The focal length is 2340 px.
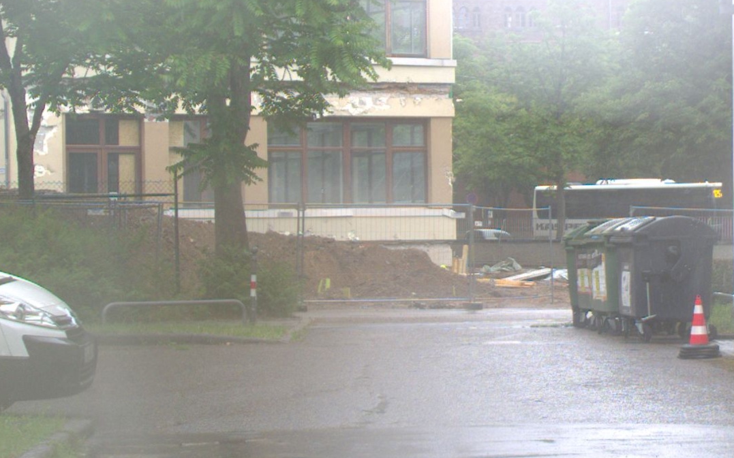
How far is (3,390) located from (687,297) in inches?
453

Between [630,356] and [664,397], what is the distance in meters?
5.52

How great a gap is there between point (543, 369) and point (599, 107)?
5409 cm

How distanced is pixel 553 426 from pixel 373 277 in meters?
36.4

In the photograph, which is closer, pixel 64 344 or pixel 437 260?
pixel 64 344

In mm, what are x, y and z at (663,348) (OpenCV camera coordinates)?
(3271, 1315, 25714)

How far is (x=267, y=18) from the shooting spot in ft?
107

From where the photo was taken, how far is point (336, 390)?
20356 mm

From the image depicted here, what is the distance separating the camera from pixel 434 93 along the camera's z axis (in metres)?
66.4

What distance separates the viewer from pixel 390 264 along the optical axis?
53963mm

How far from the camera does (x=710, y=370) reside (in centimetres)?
2207

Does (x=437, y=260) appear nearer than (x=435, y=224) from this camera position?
Yes

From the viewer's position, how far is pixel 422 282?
53.6 metres

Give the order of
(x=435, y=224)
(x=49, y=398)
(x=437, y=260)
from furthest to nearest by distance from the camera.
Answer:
(x=435, y=224)
(x=437, y=260)
(x=49, y=398)

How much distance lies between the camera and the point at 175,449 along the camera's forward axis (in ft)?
52.9

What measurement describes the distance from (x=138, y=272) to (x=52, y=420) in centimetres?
1788

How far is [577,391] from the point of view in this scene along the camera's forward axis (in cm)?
2002

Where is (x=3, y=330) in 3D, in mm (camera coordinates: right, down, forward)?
(-2663, 739, 17105)

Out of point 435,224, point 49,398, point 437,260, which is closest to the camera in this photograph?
point 49,398

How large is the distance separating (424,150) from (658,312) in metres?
39.8

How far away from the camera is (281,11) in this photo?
3217cm

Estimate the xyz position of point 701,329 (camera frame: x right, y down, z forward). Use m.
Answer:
(3.97, 1.18, 27.67)
